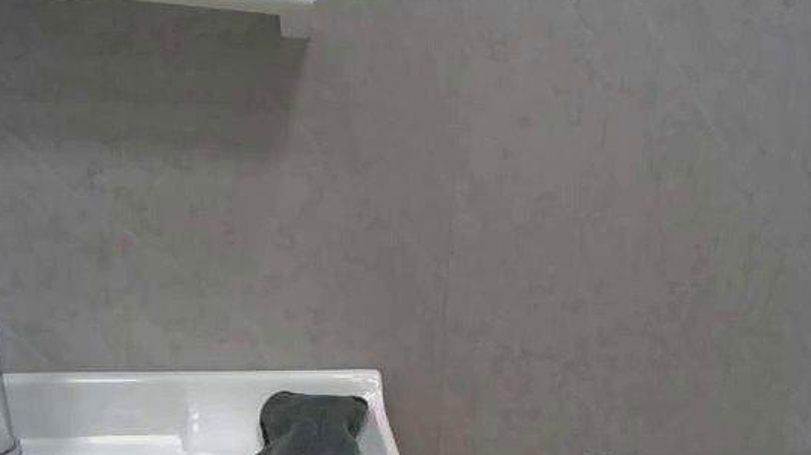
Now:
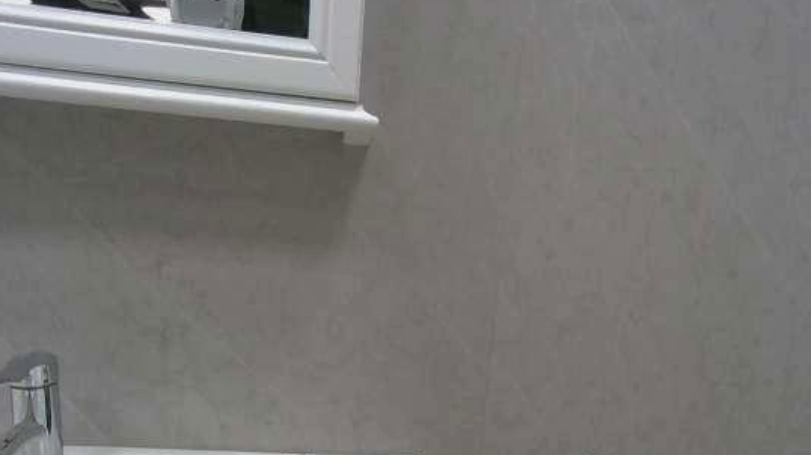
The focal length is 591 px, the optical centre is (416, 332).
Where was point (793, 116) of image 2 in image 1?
out of view
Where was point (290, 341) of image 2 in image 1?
[238, 253]
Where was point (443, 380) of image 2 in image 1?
[401, 290]
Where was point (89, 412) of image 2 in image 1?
[29, 336]
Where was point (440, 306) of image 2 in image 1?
[394, 212]
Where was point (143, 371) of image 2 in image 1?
[84, 291]
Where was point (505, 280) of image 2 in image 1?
[460, 183]
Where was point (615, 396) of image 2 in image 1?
[577, 301]
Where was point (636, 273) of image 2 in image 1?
[595, 171]
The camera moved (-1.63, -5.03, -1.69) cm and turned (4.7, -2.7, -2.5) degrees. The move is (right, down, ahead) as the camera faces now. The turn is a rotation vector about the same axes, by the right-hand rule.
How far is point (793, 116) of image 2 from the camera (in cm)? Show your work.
Match in image 1: out of view, so can't triangulate
Estimated depth ≈ 67.2 cm
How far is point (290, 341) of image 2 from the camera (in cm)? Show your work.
Match in image 1: (238, 253)
Lens distortion: small
Without the rotation = (238, 253) rotated by (-4.7, 2.7, 2.5) degrees = (272, 296)
Shift in y = 296 - 341 = -45 px
Pixels from centre = 296 - 332 = -36 px
Depth = (focal length × move down - pixels from centre × move ahead) / shift = (591 × (-5.03) - (-36) × (-1.69)) / (-45) = (-2972.73 - 60.84) / (-45) = -3033.57 / (-45) = 67.4 cm
